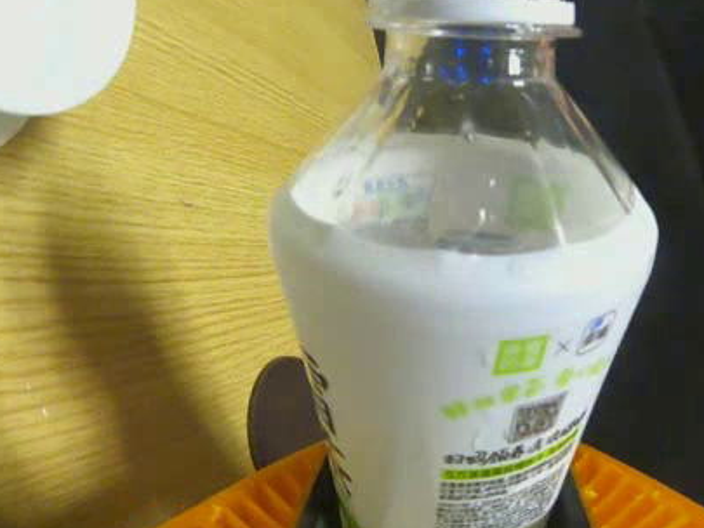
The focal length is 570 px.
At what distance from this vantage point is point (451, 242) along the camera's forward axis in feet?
0.203

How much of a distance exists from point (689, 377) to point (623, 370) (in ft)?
0.218

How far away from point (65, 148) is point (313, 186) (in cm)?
14.7

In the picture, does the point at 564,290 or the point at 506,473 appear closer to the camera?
the point at 564,290

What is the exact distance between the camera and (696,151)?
1.434ft

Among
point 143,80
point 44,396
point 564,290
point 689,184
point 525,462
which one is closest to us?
point 564,290

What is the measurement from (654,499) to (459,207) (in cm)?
9.0

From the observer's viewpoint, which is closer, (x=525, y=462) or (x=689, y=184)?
(x=525, y=462)

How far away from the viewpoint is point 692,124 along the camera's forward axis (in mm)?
437

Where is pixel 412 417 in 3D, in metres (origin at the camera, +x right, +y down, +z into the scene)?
(0.008, 0.024, 0.073)

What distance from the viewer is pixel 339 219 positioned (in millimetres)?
67

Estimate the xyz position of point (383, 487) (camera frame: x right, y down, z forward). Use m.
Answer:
(0.004, 0.043, 0.088)

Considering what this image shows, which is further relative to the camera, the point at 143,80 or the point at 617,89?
the point at 617,89

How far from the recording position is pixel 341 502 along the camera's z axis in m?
0.114

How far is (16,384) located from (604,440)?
521mm

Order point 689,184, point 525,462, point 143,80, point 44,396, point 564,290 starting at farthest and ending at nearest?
1. point 689,184
2. point 143,80
3. point 44,396
4. point 525,462
5. point 564,290

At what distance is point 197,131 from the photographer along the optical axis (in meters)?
0.249

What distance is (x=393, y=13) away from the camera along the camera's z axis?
0.214ft

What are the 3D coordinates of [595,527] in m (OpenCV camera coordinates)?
(0.045, 0.062, 0.092)

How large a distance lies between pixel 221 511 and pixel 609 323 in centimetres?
9.0

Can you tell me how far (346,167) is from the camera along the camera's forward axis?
70 mm

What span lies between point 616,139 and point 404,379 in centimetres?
49.7

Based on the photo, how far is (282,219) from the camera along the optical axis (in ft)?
0.240
